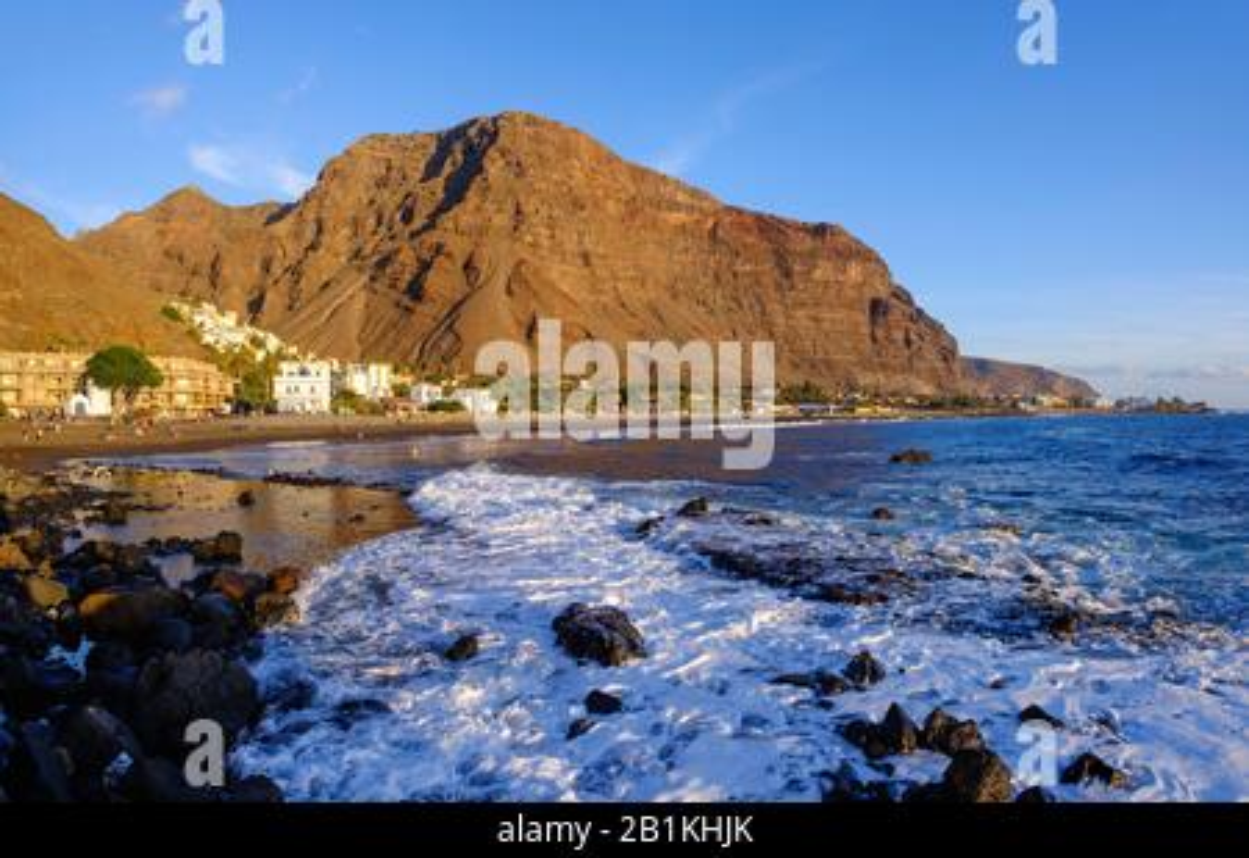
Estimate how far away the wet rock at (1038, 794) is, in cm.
802.7
